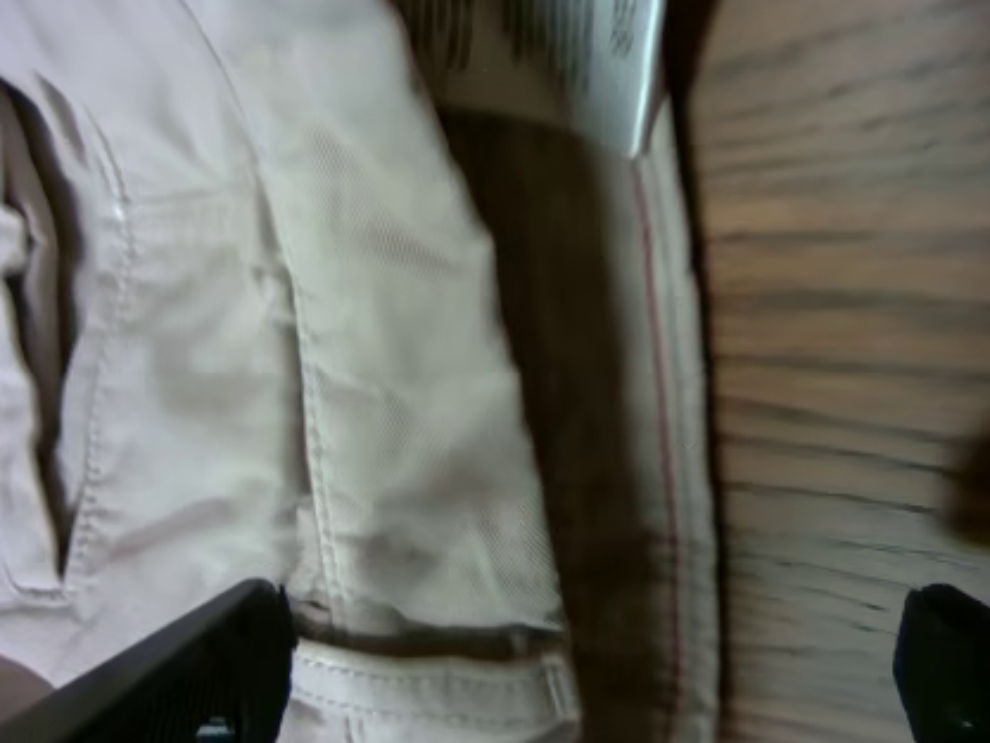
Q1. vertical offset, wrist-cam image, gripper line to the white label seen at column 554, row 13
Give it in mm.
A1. Up by 68 millimetres.

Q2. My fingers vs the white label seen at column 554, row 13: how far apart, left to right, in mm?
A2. Left by 5 millimetres.

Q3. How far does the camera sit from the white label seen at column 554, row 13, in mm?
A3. About 102 millimetres.

